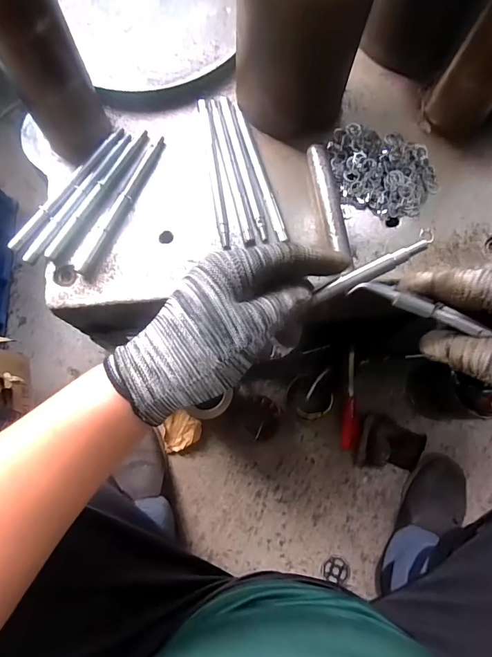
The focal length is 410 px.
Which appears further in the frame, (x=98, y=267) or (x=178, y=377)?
(x=98, y=267)

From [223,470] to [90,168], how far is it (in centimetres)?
56.9

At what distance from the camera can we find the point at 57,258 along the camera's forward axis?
384mm

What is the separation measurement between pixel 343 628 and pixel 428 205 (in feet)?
1.26

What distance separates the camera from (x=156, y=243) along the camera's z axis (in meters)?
0.40

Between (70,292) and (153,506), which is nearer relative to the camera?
(70,292)

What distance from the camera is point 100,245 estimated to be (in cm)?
38.9

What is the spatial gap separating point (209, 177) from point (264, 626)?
39.8 centimetres

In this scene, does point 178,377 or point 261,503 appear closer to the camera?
point 178,377

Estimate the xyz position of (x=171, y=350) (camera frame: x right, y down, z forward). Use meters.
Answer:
(-0.045, 0.013, 0.242)

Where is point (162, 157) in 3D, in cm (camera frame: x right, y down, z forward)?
(-8.6, -17.5, 41.5)

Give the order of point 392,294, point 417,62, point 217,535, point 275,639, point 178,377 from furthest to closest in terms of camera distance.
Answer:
1. point 217,535
2. point 417,62
3. point 275,639
4. point 392,294
5. point 178,377

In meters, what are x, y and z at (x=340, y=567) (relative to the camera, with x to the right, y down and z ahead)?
(0.169, 0.427, 0.728)

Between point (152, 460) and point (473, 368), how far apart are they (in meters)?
0.60

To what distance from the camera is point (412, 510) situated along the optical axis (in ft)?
2.30

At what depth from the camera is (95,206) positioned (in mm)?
395

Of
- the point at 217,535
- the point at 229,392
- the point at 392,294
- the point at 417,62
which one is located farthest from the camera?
the point at 217,535

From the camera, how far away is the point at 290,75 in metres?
0.36

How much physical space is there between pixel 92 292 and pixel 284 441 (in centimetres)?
51.2

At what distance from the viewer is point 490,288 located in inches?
9.80

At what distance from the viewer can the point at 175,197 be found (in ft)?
1.33

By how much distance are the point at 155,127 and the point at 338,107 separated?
0.633 ft

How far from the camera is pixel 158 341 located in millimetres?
247
